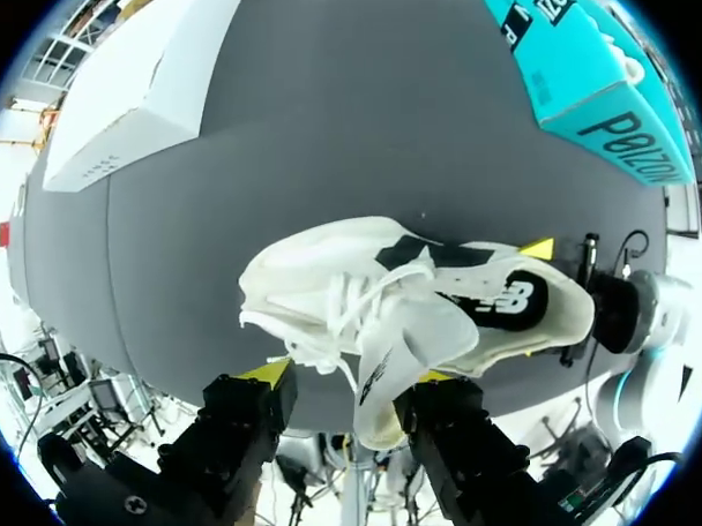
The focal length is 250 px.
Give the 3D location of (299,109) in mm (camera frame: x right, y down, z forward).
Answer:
(-52, -158, 210)

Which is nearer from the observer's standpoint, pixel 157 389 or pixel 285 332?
pixel 285 332

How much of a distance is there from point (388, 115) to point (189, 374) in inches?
15.81

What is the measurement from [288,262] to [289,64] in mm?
228

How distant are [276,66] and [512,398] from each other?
520 mm

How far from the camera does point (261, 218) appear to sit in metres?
0.227

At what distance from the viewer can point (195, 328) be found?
248 mm

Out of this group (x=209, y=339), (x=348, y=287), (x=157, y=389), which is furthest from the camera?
(x=157, y=389)

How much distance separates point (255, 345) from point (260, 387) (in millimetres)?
183

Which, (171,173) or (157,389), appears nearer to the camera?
(171,173)

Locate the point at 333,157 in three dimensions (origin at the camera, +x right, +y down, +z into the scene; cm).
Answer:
(-1.7, -10.0, 21.6)

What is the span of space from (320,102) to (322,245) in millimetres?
155

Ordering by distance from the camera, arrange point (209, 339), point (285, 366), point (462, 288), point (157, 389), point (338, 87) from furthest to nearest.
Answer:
point (157, 389) > point (209, 339) > point (338, 87) > point (462, 288) > point (285, 366)

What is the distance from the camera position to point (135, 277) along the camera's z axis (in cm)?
24.4

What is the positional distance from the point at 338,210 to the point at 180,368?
30.5 cm

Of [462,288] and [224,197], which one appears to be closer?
[462,288]

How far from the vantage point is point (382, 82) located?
202mm

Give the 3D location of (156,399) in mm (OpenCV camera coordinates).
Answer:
(-1402, 982, 1125)

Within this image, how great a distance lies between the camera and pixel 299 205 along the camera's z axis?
0.224 m

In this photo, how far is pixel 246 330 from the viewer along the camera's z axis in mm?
244

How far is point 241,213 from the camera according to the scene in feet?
0.744

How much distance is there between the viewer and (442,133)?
20.8 cm

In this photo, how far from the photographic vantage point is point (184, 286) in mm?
241
